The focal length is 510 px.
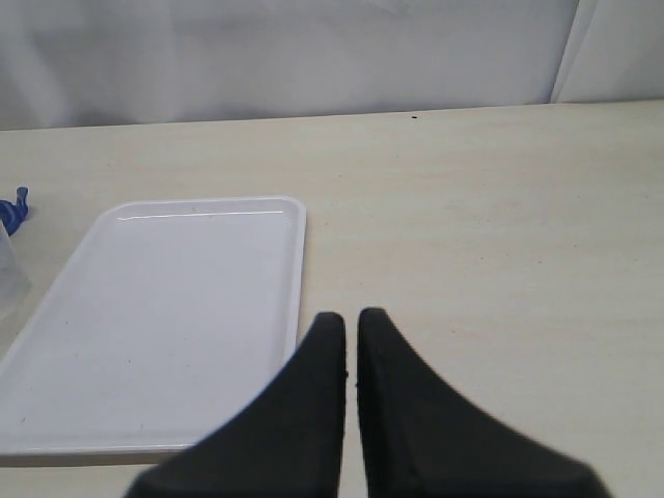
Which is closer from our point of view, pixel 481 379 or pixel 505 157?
pixel 481 379

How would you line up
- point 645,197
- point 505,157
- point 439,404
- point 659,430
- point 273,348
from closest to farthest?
point 439,404 → point 659,430 → point 273,348 → point 645,197 → point 505,157

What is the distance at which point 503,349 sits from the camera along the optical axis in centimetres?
34.9

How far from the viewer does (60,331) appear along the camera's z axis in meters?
0.383

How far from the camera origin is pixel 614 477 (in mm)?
274

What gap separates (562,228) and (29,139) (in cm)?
65.6

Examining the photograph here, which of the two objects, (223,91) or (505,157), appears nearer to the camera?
(505,157)

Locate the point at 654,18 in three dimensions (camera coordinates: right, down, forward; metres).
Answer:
(0.382, -0.250, 0.608)

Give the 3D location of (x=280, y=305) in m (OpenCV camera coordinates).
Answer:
(-0.039, 0.059, 0.393)

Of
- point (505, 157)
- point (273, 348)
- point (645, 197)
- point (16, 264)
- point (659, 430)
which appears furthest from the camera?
point (505, 157)

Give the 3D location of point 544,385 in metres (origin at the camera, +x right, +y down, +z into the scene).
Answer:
(0.134, 0.098, 0.324)

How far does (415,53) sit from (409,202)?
0.799ft

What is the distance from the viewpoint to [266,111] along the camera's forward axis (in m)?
0.701

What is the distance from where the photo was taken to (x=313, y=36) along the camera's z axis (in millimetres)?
635

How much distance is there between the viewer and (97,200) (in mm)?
543

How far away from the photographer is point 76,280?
0.429m

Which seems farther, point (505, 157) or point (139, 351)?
point (505, 157)

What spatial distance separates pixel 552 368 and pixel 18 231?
48.5 cm

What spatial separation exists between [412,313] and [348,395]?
0.281ft

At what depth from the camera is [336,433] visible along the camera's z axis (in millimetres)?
69

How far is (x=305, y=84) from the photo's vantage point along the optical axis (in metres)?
0.676

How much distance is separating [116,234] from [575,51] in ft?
1.878

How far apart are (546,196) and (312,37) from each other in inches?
13.28
